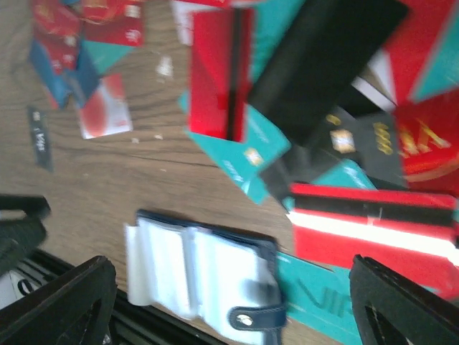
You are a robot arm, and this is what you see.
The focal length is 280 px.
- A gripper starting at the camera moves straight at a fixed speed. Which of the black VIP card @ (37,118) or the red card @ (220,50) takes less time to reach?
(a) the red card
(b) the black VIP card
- a
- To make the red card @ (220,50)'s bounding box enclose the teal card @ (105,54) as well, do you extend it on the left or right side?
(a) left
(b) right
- a
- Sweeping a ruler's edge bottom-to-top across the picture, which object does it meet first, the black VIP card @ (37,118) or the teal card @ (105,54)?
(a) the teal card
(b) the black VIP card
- b
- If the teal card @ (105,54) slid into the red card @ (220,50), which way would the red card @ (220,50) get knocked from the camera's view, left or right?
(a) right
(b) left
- a
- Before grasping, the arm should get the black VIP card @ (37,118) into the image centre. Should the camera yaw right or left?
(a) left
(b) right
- a
